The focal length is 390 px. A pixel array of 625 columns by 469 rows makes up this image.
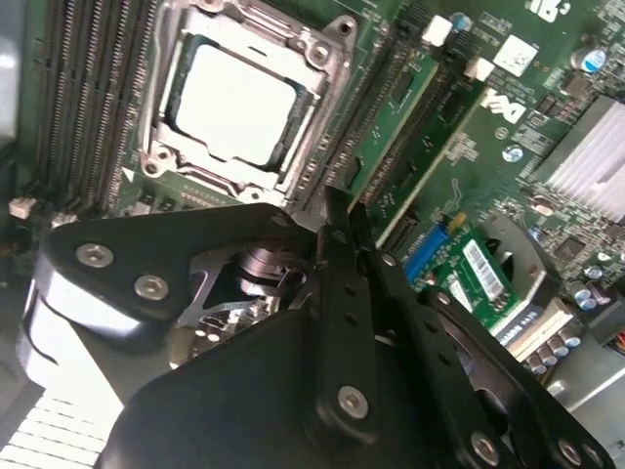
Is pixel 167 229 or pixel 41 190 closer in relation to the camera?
pixel 167 229

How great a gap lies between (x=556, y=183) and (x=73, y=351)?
0.609 ft

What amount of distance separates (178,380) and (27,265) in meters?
0.215

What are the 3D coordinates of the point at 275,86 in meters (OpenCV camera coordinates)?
(-0.014, -0.059, 0.158)

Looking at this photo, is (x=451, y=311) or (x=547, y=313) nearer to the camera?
(x=451, y=311)

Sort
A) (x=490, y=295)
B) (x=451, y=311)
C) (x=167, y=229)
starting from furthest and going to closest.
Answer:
(x=490, y=295) > (x=451, y=311) > (x=167, y=229)

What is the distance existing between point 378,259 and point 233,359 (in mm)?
69

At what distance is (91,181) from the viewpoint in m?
0.193

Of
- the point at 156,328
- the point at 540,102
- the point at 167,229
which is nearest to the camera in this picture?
the point at 156,328

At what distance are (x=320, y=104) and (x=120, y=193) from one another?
11.1 centimetres

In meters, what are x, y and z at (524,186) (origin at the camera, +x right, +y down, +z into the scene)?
(0.102, -0.022, 0.183)

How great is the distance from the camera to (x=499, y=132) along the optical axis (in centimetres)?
17.1

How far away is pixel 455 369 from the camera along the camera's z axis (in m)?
0.084

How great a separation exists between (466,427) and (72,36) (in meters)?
0.191

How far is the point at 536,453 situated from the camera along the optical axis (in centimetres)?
8.0

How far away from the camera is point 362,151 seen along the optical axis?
17.1 cm

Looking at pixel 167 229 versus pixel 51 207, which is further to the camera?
pixel 51 207

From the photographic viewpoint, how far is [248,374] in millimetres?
70

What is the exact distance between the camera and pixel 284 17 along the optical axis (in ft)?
0.483

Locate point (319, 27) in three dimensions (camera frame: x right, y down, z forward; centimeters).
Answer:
(0.3, -8.0, 15.2)

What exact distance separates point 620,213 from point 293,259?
0.158 metres

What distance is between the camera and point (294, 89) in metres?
0.160

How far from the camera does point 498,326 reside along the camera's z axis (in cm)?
13.9
